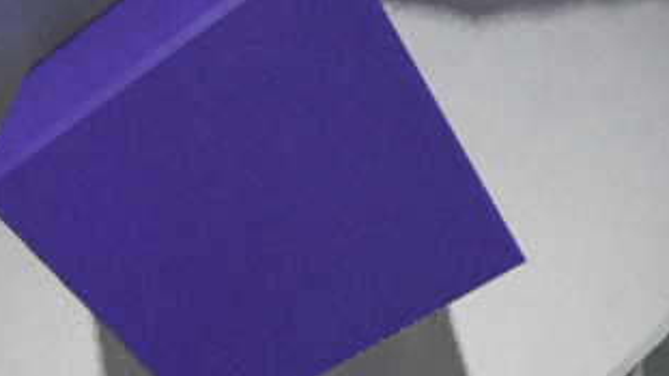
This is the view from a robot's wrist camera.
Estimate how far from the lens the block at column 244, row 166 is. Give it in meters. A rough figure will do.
roughly 0.10 m
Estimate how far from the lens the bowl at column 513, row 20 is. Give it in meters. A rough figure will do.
roughly 0.15 m
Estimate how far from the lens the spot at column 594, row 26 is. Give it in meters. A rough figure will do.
roughly 0.15 m
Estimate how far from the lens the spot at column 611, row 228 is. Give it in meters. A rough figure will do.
roughly 0.16 m
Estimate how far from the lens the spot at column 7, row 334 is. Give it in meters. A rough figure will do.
roughly 0.14 m
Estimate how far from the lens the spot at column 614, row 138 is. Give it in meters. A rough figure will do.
roughly 0.15 m
